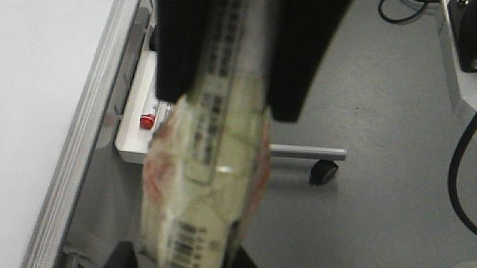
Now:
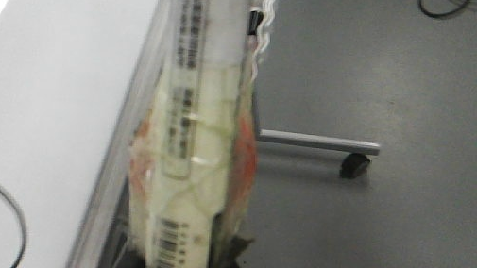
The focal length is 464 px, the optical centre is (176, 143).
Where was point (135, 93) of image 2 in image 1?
[75, 131]
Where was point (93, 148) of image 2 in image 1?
[31, 191]
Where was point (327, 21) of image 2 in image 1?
hidden
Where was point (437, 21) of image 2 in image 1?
[397, 26]
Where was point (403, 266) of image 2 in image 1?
out of view
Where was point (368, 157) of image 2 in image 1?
[336, 162]
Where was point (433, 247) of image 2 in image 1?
[403, 249]
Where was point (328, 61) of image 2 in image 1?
hidden
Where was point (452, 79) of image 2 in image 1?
[413, 82]
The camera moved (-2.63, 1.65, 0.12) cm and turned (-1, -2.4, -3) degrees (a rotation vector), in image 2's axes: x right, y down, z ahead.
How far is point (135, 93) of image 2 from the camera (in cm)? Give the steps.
Same point in image 1: (75, 131)
Lens distortion: small
Corrected for the turn = (75, 131) rotated by (1, 2.4, 3) degrees = (96, 118)
Disparity in x = 96 - 135 = -39 px
Pixels from centre = 96 - 176 = -80 px
Depth = (focal length * move right - pixels from centre * move ahead) / disparity = (464 * (-2.63) - (-80) * 0.12) / (-39) = (-1220.32 - (-9.6)) / (-39) = -1210.72 / (-39) = 31.0 cm
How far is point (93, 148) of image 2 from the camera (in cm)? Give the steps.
Same point in image 1: (31, 191)
Lens distortion: small
Corrected for the turn = (31, 191) rotated by (1, 2.4, 3) degrees = (50, 175)
Disparity in x = 50 - 93 = -43 px
Pixels from centre = 50 - 176 = -126 px
Depth = (focal length * move right - pixels from centre * move ahead) / disparity = (464 * (-2.63) - (-126) * 0.12) / (-43) = (-1220.32 - (-15.12)) / (-43) = -1205.2 / (-43) = 28.0 cm
